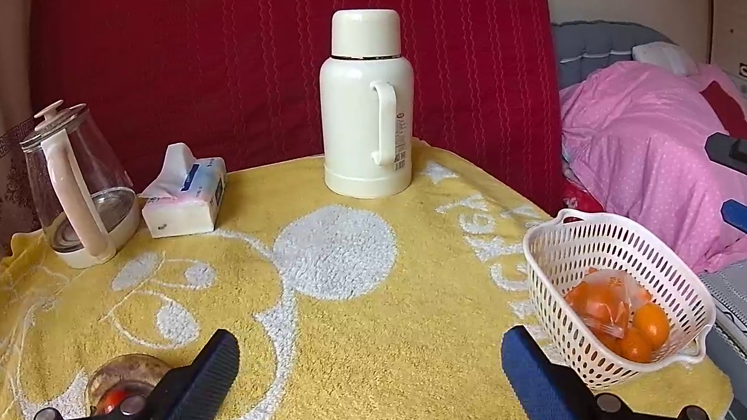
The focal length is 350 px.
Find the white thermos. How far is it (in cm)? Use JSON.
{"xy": [368, 109], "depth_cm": 39.3}
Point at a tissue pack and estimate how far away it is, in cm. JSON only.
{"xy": [186, 194], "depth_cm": 38.5}
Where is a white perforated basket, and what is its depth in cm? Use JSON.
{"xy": [556, 251], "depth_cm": 29.1}
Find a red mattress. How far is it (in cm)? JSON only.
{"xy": [282, 0], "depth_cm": 77.2}
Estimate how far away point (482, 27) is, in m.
0.935
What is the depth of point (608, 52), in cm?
129.0
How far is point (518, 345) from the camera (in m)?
0.099
